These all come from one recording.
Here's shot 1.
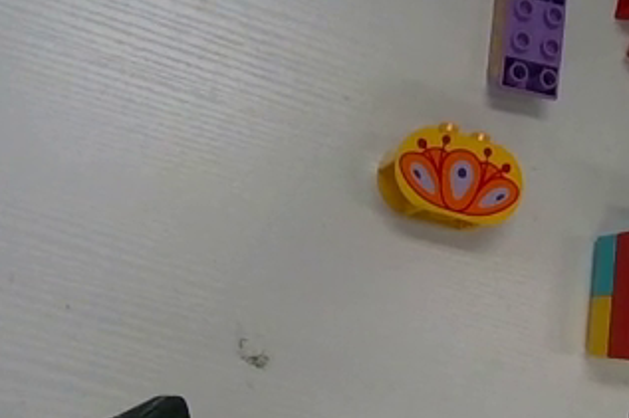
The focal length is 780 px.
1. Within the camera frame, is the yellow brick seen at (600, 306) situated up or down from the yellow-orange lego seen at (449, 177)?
Down.
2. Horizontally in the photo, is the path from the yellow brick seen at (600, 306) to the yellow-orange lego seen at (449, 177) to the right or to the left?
Left.
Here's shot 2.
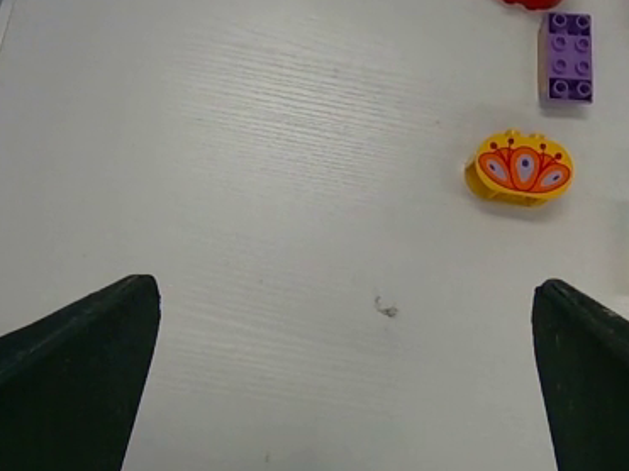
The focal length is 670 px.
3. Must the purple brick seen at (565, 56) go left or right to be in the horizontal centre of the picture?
Left.
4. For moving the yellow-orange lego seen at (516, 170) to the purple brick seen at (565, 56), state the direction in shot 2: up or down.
Up.
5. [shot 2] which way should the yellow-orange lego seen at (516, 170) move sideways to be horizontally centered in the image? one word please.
Left.
